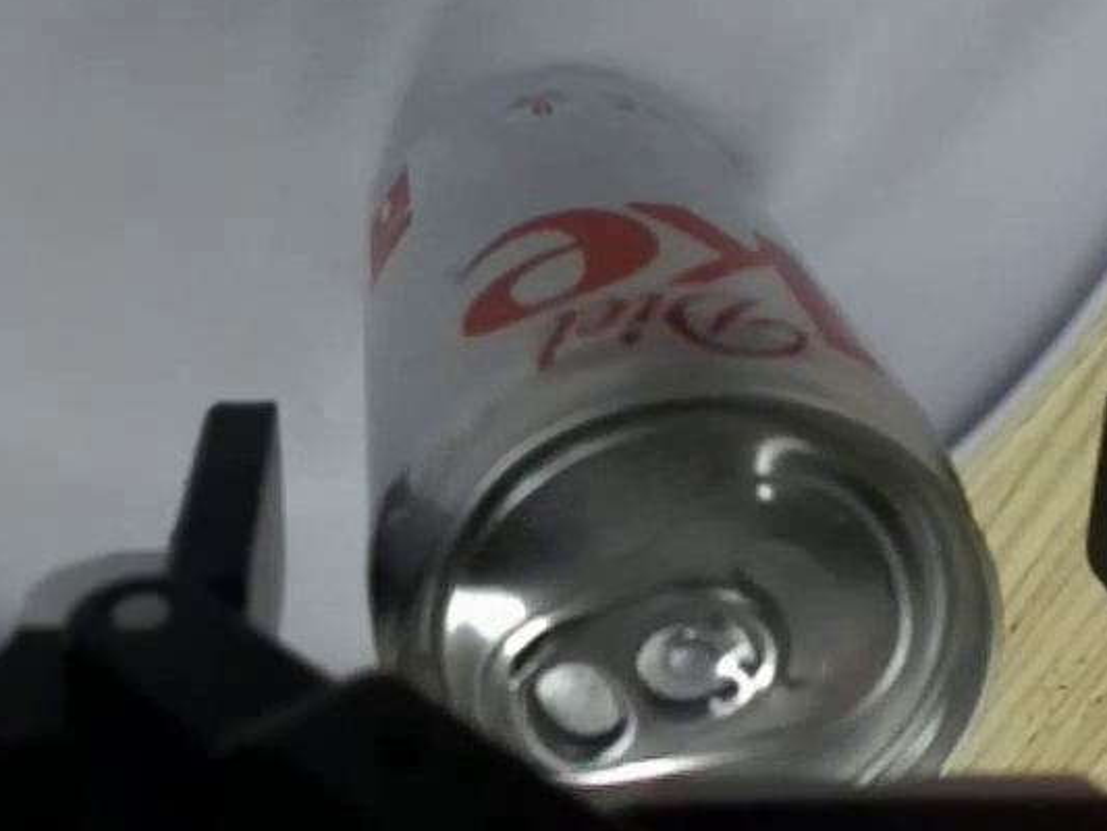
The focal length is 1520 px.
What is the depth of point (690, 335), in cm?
13.6
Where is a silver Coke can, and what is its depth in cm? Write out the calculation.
Pixel: (682, 557)
Edges: (370, 454), (914, 406)
Size in pixels = √((914 - 370)² + (454 - 406)²) = 546 px
Physical size ≈ 5.2 cm
Distance from the camera = focal length × physical size / size in pixels = 1520 × 5.2 / 546 = 14.5 cm
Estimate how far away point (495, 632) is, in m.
0.137
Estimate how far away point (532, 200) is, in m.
0.172
